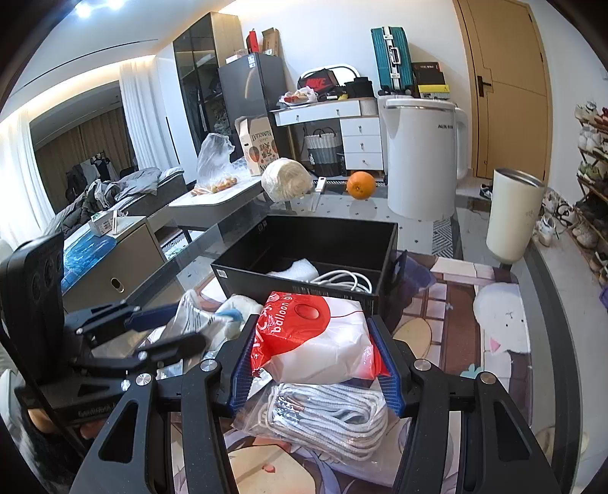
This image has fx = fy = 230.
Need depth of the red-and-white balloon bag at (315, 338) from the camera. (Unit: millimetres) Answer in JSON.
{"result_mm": 90}
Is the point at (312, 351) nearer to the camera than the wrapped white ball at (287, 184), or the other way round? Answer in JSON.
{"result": "point at (312, 351)"}
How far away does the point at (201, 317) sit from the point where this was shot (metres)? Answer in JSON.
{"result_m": 0.155}
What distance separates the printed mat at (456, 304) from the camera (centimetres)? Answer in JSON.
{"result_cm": 22.9}
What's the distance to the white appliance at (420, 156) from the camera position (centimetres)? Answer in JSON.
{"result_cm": 33.5}
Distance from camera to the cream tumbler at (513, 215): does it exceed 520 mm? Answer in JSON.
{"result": false}
